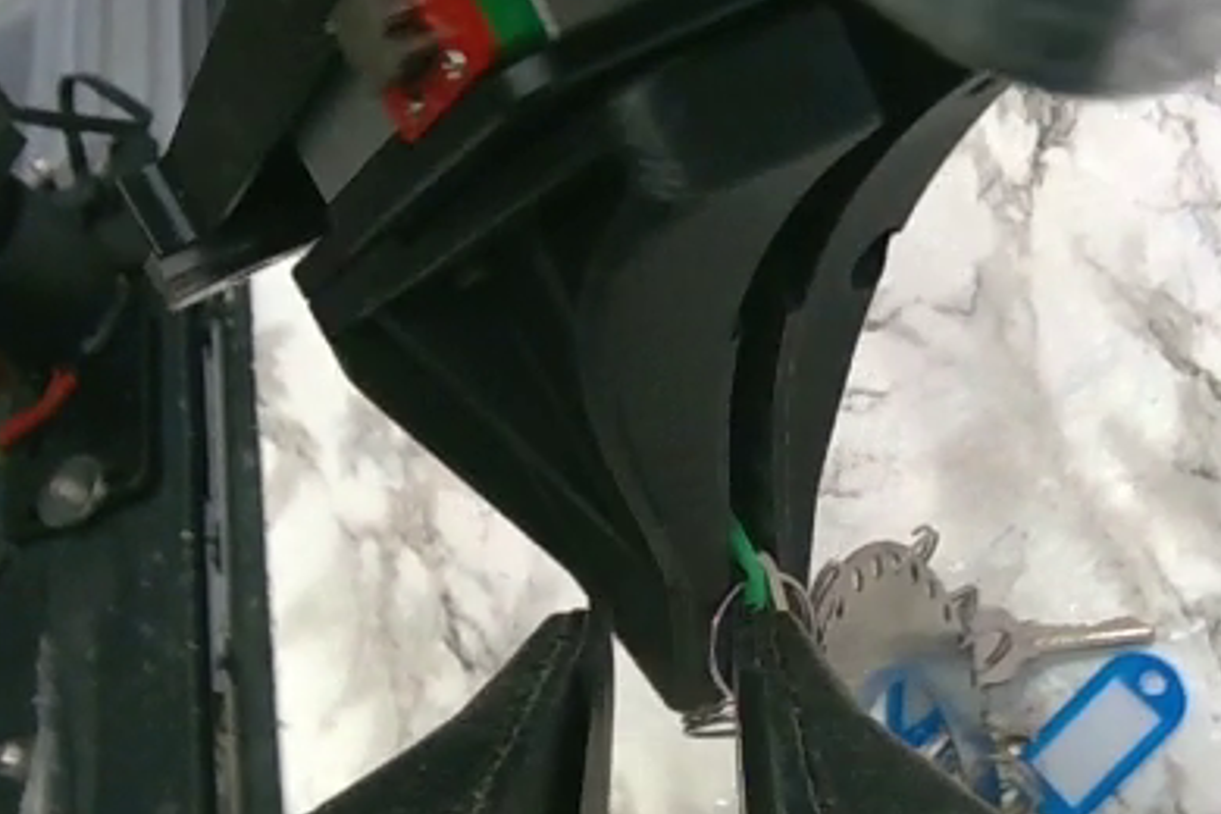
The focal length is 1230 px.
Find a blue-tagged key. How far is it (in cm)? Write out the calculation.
Location: (1122, 718)
Edge pixels: (1047, 790), (1168, 668)
Span in the image = √((1168 − 1047)² + (790 − 668)²) = 172 px
Real span ≈ 4.2 cm
Distance from the camera = focal length × real span / span in the image = 1230 × 4.2 / 172 = 30.0 cm
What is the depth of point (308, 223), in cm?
15.2
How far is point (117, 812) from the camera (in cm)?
40.2
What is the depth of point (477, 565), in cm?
39.0
